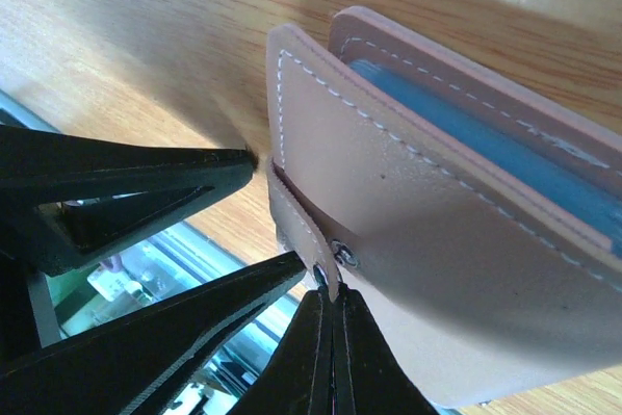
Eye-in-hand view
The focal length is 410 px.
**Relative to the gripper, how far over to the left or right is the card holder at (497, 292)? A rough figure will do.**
right: 3 centimeters

